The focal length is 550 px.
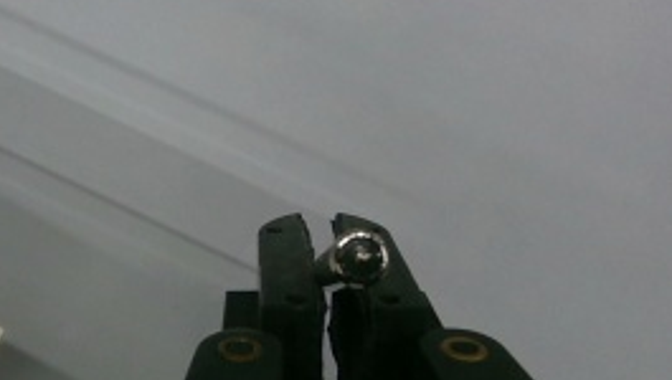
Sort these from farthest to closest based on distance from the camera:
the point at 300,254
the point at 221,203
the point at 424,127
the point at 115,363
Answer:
the point at 424,127 > the point at 221,203 > the point at 115,363 > the point at 300,254

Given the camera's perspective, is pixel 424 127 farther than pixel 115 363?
Yes

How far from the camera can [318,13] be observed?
200 millimetres

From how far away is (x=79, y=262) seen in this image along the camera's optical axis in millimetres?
156

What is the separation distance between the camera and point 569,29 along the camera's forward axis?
21.4cm

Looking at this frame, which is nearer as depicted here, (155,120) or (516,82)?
(155,120)

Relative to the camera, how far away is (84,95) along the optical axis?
0.176 m

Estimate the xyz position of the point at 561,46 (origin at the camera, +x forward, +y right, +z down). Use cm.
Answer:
(21.0, 7.9, -5.1)

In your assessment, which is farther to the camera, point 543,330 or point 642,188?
point 642,188

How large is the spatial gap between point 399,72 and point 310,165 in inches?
1.87

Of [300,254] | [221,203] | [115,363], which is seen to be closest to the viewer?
[300,254]

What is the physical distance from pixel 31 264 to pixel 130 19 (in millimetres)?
91

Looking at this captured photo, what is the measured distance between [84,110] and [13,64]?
30mm

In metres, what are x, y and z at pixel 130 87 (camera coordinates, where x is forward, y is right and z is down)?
(0.179, -0.068, -0.034)

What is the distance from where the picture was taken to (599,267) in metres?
0.182

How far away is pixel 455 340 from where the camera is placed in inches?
2.93

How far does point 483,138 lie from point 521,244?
3.8 centimetres

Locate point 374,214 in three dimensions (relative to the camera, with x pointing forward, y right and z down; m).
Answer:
(0.177, 0.011, 0.008)

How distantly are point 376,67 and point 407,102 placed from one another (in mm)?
17

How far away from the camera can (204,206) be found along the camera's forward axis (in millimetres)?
169

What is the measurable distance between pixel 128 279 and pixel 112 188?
3.0 cm

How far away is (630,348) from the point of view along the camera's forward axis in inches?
6.86

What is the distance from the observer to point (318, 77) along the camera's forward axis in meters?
0.191
